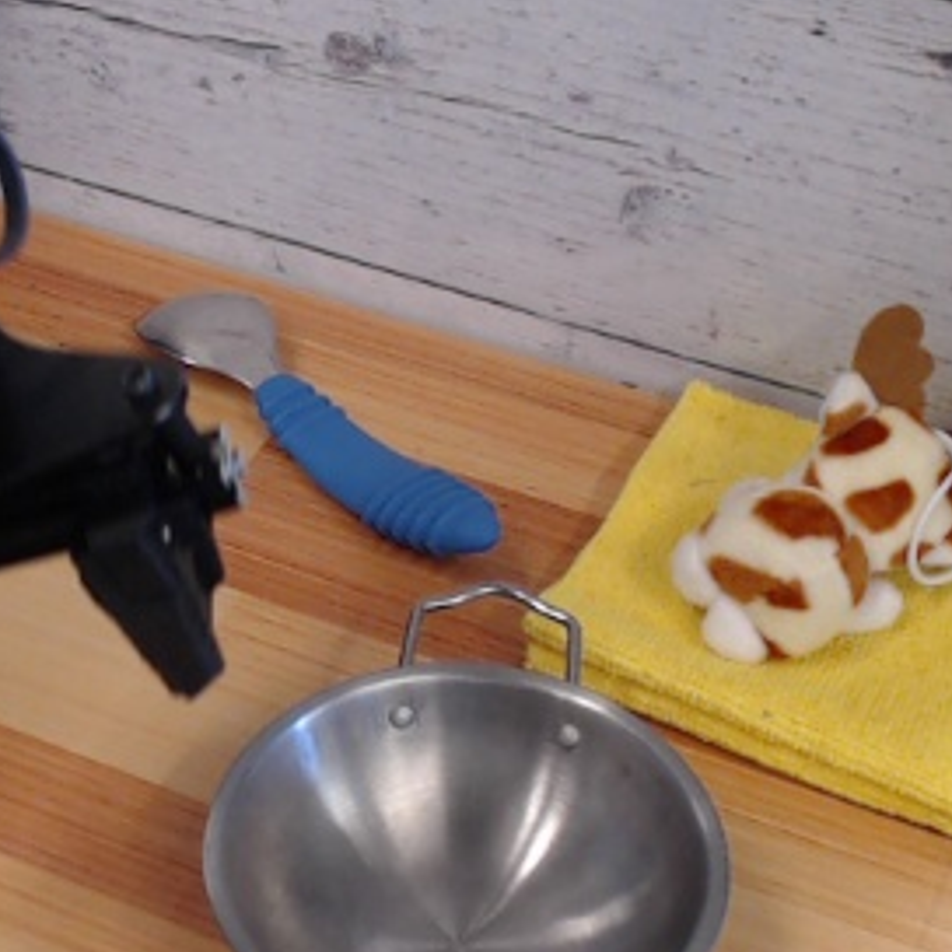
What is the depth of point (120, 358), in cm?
32.8
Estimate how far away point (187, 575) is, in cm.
34.3
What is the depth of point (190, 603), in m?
0.348
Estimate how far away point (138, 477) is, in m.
0.333
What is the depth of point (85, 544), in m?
0.335
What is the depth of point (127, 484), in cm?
33.3
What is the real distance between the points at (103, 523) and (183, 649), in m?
0.036
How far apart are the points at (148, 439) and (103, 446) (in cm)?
1.8
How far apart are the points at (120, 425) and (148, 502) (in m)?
0.018
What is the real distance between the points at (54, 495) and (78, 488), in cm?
0.4
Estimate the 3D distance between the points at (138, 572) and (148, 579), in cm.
0.3
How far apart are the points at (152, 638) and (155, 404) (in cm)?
5.1
